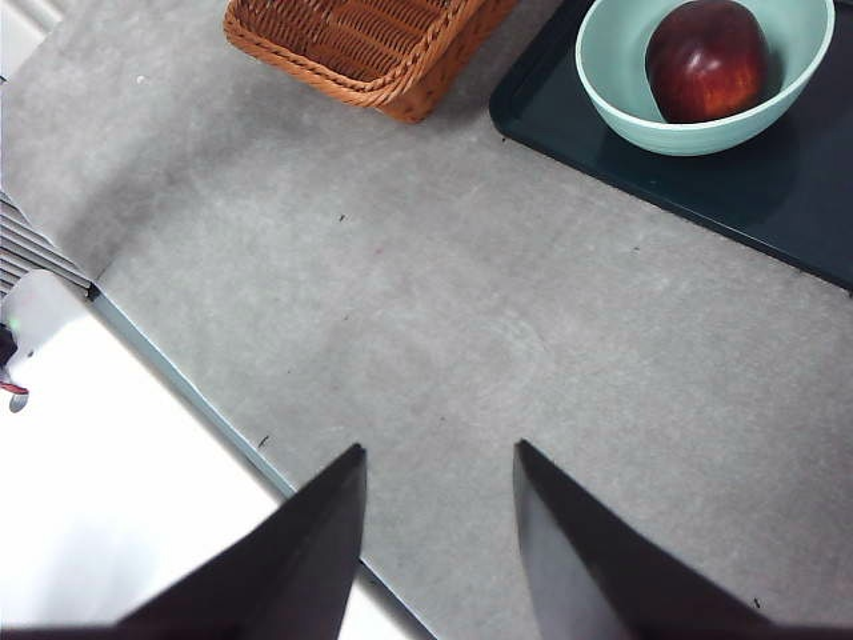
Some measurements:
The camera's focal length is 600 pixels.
Question: Is the basket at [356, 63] within a radius of 20 centimetres around the gripper fingertips? Reply YES or NO.
Answer: NO

Question: Is the dark tray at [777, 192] within a radius of 60 centimetres around the gripper fingertips? Reply YES or NO.
Answer: YES

Question: Is the teal bowl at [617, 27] within a radius of 20 centimetres around the gripper fingertips? Reply YES or NO.
Answer: NO

